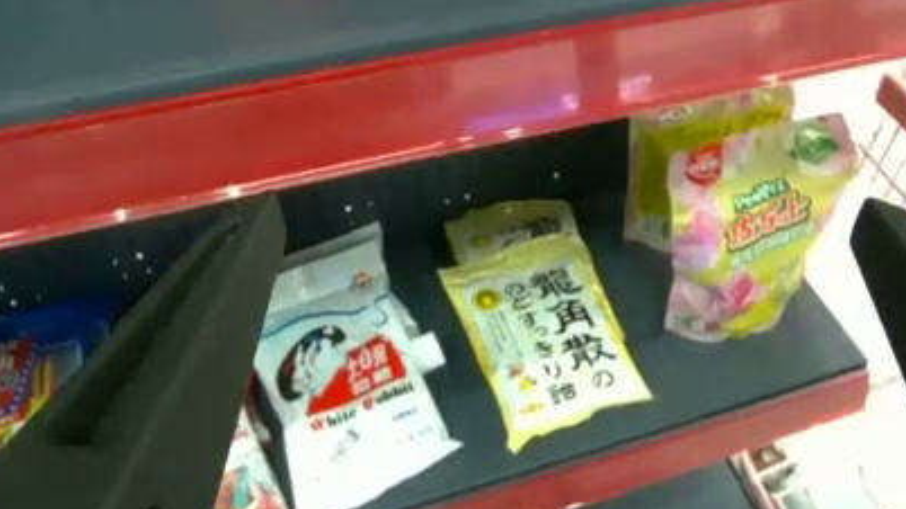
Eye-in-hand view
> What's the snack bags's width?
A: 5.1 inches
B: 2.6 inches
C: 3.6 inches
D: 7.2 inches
A: 5.1 inches
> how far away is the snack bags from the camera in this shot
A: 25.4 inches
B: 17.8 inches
A: 25.4 inches
